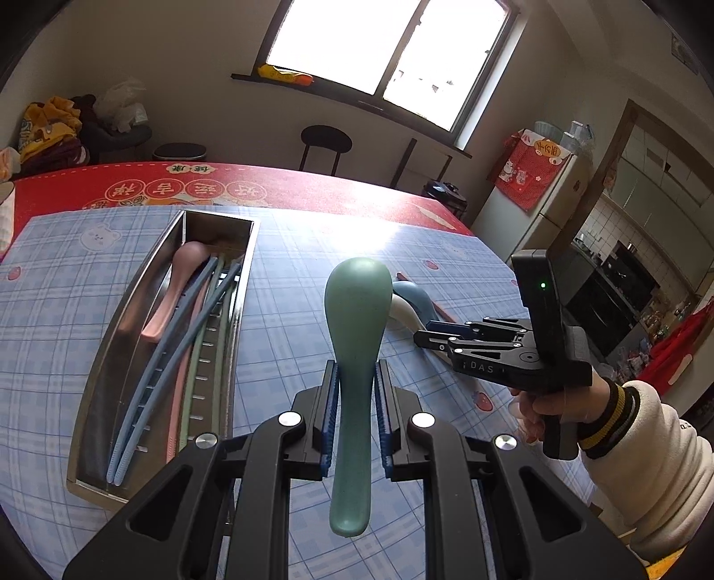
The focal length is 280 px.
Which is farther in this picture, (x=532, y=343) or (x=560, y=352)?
(x=532, y=343)

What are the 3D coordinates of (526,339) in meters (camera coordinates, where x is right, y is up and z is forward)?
(0.155, -0.038, 0.211)

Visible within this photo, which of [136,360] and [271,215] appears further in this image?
[271,215]

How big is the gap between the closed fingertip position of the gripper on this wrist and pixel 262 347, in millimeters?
114

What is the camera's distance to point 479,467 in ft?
0.203

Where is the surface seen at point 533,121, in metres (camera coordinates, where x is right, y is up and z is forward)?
(1.399, 1.375, 1.477)

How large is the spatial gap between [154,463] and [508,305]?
54.0cm

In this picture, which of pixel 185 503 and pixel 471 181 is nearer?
pixel 185 503

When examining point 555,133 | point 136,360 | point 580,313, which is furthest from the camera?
point 580,313

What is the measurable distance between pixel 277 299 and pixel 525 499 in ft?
0.826

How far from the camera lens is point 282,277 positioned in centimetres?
28.7

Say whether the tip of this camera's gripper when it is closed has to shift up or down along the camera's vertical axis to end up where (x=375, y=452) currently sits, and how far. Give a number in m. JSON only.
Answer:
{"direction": "down", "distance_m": 0.081}

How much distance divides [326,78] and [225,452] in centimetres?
151.0

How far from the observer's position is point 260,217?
0.365m

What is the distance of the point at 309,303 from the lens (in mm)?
274

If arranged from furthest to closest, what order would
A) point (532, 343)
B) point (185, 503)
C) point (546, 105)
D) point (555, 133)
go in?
point (546, 105) > point (555, 133) > point (532, 343) > point (185, 503)

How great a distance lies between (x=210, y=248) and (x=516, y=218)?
1.872 metres

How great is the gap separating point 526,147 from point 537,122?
0.252m

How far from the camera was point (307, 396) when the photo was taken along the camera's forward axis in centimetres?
9.6

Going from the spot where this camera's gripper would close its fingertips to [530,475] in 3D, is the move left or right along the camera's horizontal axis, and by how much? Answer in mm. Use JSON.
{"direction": "right", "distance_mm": 46}

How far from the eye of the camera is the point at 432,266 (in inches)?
17.33

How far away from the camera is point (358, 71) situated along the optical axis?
1087mm

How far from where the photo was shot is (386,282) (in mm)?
140

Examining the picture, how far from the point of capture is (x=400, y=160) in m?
1.459

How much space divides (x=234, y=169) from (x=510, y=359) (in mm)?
546

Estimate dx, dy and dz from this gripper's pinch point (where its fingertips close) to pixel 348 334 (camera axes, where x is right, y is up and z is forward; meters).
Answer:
(-0.003, 0.017, -0.003)

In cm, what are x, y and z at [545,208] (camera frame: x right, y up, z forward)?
(123.0, 56.9, 139.3)
